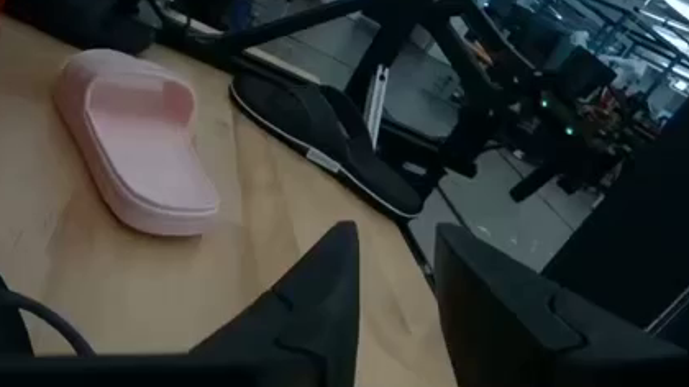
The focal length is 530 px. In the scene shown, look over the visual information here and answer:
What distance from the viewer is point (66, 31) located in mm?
549

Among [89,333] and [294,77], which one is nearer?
[89,333]

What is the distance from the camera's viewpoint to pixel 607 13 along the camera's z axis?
180.95 inches

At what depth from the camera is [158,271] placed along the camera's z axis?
0.348 m

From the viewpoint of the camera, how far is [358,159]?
25.90 inches

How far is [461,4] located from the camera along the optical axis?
820 millimetres

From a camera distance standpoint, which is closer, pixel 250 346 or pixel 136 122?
pixel 250 346

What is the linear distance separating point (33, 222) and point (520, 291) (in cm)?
32.7

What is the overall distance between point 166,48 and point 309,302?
2.309 feet

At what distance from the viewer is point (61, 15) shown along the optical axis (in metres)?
0.543

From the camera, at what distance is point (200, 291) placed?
35.7cm

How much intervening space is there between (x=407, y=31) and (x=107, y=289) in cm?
60.3

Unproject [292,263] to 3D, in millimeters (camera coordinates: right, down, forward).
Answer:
(-42, 57, 442)

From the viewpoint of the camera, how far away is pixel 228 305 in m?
0.360

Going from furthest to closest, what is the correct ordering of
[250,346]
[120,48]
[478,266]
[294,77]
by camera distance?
[294,77] → [120,48] → [478,266] → [250,346]

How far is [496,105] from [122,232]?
678mm

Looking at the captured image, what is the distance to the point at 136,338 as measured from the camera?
0.980ft

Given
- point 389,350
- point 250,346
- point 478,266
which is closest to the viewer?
point 250,346

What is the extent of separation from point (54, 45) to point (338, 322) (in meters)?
0.567

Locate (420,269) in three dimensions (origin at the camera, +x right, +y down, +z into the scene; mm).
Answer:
(79, 79, 558)

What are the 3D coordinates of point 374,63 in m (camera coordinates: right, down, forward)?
(0.047, -0.202, 0.810)

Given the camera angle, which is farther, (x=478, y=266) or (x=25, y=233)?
(x=25, y=233)

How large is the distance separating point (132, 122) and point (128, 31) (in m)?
0.232
